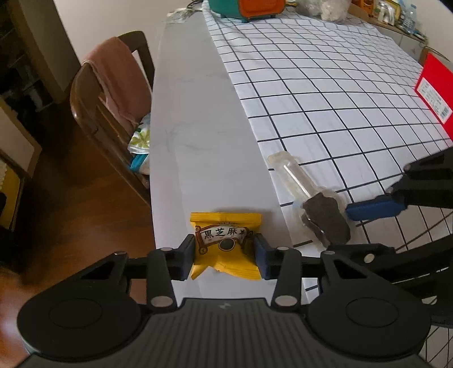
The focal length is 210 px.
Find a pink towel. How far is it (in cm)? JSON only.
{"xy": [118, 81], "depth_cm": 45.5}
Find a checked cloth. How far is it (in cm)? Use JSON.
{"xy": [325, 98], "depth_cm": 25.8}
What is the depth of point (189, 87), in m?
0.29
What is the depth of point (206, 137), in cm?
23.4
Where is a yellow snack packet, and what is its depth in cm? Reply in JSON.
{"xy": [225, 245], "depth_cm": 14.0}
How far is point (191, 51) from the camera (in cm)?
36.0
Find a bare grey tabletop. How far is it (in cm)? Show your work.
Position in the image: (198, 127)
Endpoints: (149, 160), (250, 127)
Apparent size = sqrt((250 - 149)**2 + (160 - 127)**2) = 106 px
True size ~ 12.1 cm
Depth = focal length * true size / apparent size = 210 * 12.1 / 106 = 24.0 cm
